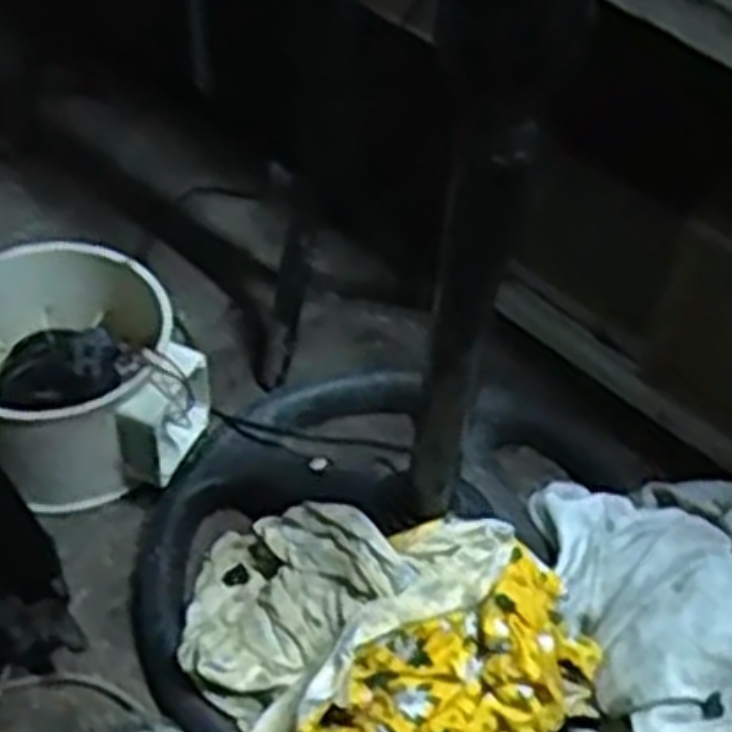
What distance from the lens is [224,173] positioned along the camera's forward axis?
122.2 centimetres

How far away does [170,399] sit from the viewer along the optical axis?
1009mm

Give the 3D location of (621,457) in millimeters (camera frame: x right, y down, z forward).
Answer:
(232, 83, 1143)

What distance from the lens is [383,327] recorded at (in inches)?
47.79

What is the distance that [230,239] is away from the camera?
1.283 metres

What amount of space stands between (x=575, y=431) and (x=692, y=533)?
0.240 meters

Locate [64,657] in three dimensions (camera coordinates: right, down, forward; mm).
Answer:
(-230, 222, 955)

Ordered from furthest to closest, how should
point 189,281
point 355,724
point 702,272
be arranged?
point 189,281
point 702,272
point 355,724

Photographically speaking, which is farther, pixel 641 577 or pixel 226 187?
pixel 226 187

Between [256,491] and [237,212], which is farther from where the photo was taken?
[237,212]

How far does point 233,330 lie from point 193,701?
1.344 feet

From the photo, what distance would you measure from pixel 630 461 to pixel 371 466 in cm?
27.5

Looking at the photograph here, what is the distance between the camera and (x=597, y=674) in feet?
2.892

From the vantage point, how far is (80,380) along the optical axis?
967 millimetres

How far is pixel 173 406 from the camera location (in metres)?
1.016

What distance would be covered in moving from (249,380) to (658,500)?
0.391 m

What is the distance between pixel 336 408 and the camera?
1107mm

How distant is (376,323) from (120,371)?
30.8 cm

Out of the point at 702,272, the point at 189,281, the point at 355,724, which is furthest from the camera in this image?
the point at 189,281

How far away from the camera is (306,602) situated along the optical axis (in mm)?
913

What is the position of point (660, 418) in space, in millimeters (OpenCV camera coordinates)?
(262, 47, 1124)

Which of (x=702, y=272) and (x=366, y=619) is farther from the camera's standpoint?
(x=702, y=272)

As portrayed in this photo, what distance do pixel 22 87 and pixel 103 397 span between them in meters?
0.553
